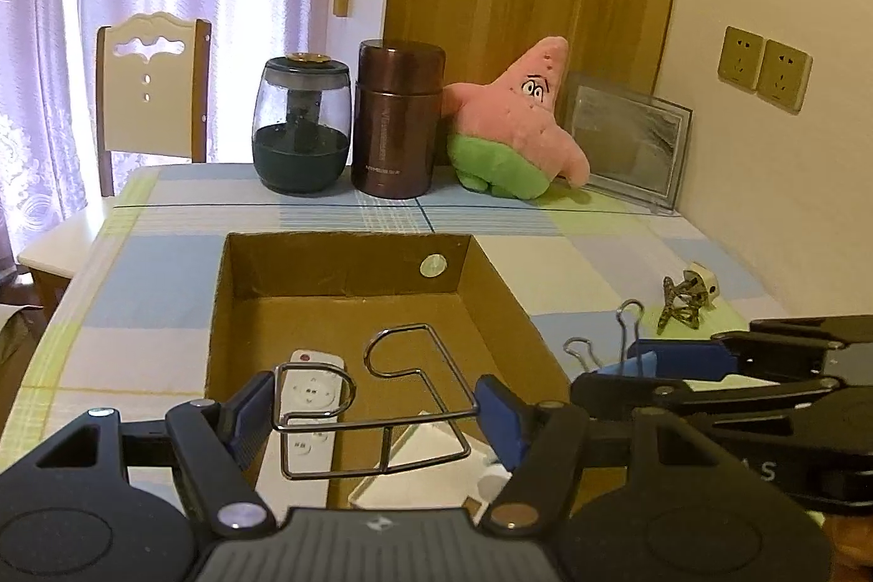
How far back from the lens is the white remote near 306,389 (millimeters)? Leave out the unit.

298

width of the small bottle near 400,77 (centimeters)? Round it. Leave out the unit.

10

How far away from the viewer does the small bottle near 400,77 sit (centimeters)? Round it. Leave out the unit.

52

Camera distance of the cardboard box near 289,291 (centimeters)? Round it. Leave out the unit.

39

